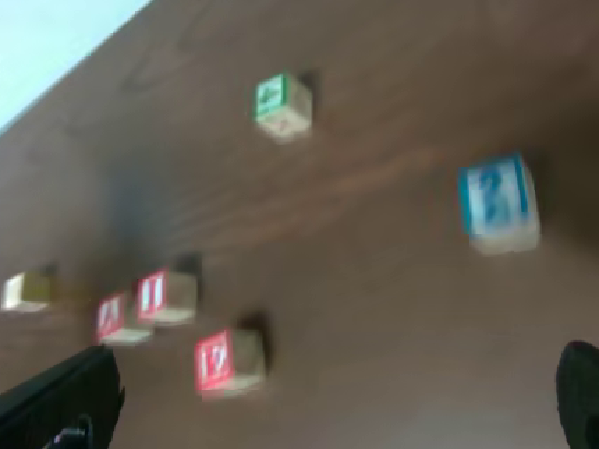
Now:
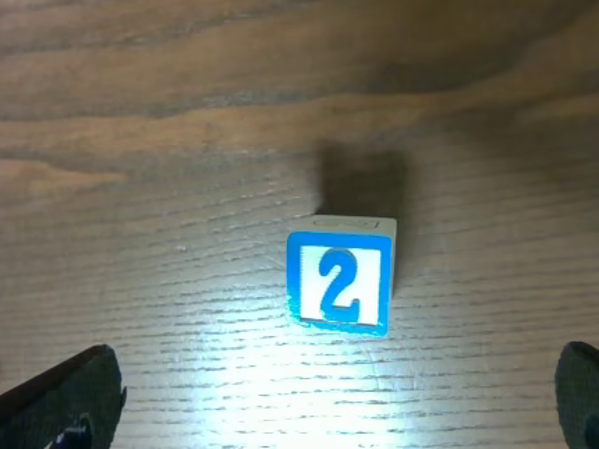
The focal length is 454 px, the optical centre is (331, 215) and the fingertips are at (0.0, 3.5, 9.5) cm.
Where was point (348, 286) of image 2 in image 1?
[499, 187]
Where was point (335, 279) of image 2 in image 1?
[490, 187]
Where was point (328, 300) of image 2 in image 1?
[487, 200]
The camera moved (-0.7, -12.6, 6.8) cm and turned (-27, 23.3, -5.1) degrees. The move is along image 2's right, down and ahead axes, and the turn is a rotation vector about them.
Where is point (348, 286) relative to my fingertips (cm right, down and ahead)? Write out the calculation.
Same point in image 1: (499, 187)
Lens distortion: small
Without the rotation = (499, 187) rotated by (27, -23.3, 5.1) degrees = (326, -36)
Shift in y = -36 - 286 = -322 px
Pixels from centre = -36 - 215 = -251 px
Depth = (focal length * move down - pixels from centre * move ahead) / shift = (454 * (-12.6) - (-251) * 6.8) / (-322) = (-5720.4 - (-1706.8)) / (-322) = -4013.6 / (-322) = 12.5 cm
Right of the camera = (x - centre x) * depth / focal length = (348 - 331) * 12.5 / 454 = 0.5 cm
Down from the camera = (y - centre y) * depth / focal length = (286 - 215) * 12.5 / 454 = 2.0 cm
Offset = (right, down, depth) - fingertips = (0.5, 2.0, 12.5) - (0.0, 3.5, 9.5) = (0.5, -1.5, 3.0) cm
Between the fingers? no
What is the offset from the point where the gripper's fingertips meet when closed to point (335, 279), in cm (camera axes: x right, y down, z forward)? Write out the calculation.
Same point in image 1: (490, 187)
Lens distortion: small
Without the rotation = (490, 187) rotated by (27, -23.3, 5.1) degrees = (317, -38)
Shift in y = -38 - 279 = -317 px
Pixels from centre = -38 - 215 = -253 px
Depth = (focal length * move down - pixels from centre * move ahead) / shift = (454 * (-12.6) - (-253) * 6.8) / (-317) = (-5720.4 - (-1720.4)) / (-317) = -4000 / (-317) = 12.6 cm
Right of the camera = (x - centre x) * depth / focal length = (335 - 331) * 12.6 / 454 = 0.1 cm
Down from the camera = (y - centre y) * depth / focal length = (279 - 215) * 12.6 / 454 = 1.8 cm
Offset = (right, down, depth) - fingertips = (0.1, 1.8, 12.6) - (0.0, 3.5, 9.5) = (0.1, -1.7, 3.1) cm
Between the fingers? no
